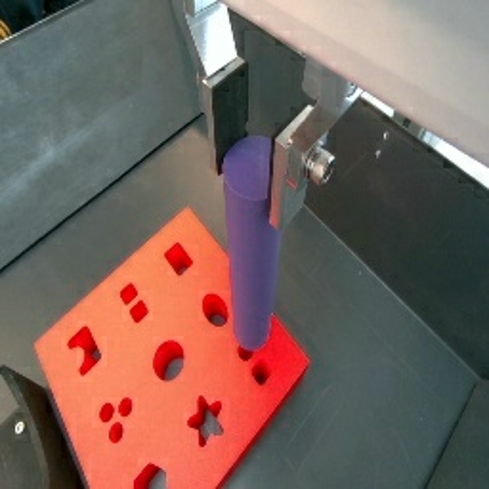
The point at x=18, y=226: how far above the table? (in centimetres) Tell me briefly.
Its height is 2.4 centimetres.
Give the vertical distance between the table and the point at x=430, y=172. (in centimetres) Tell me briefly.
It's 15.0 centimetres up.
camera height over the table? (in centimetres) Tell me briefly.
It's 38.3 centimetres up.
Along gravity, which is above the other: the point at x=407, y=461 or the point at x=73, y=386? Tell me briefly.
The point at x=73, y=386 is higher.
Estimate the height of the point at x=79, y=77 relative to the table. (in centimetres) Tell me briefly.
Its height is 9.6 centimetres.
